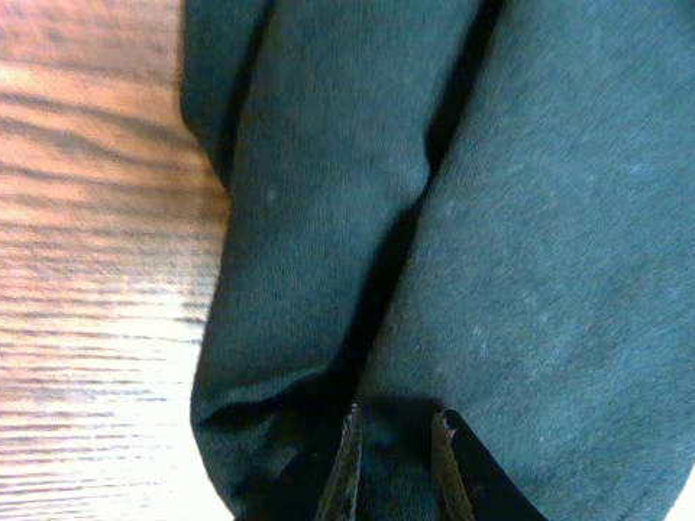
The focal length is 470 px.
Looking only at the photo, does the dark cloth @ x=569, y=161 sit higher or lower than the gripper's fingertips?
higher
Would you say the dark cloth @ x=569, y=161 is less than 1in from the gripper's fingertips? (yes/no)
no
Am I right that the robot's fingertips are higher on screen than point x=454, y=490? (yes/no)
yes
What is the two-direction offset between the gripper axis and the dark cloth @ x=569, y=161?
1.5in to the right, then 1.9in up
